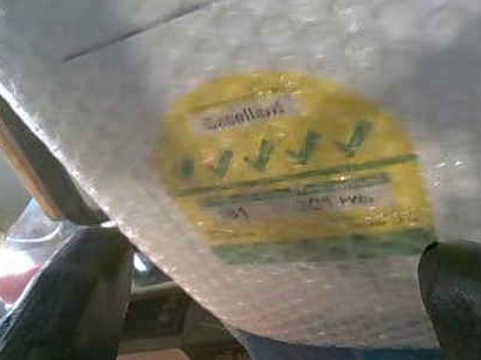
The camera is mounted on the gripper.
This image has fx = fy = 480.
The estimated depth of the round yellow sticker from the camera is 5 inches.
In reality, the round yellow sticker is 3 inches wide.
